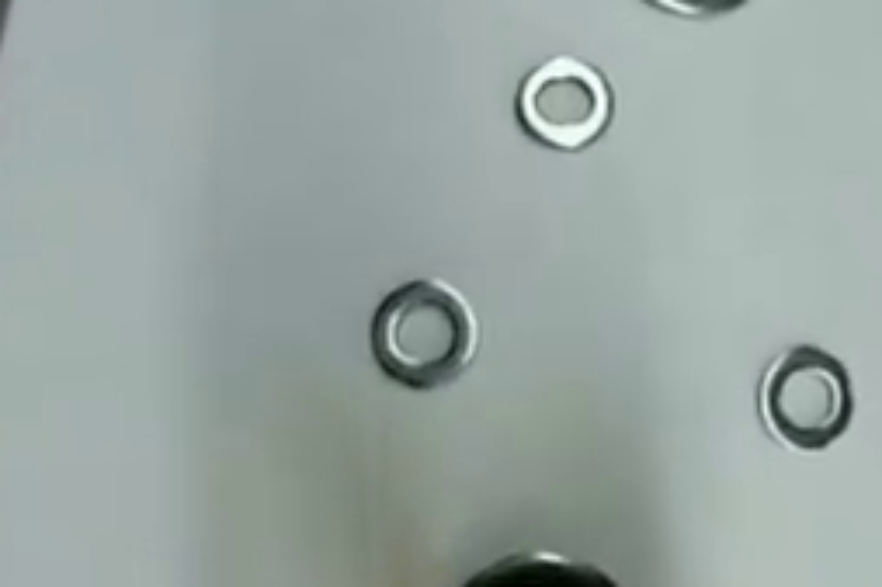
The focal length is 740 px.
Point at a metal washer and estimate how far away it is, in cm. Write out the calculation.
Position in the image: (421, 296)
Endpoints: (425, 279), (425, 387)
Span in pixels = 387 - 279 = 108 px
Actual span ≈ 1.9 cm
Distance from the camera = focal length · actual span / span in pixels = 740 · 1.9 / 108 = 13.0 cm
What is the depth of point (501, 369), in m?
0.130
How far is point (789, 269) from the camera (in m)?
0.131
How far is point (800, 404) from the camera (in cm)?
12.6
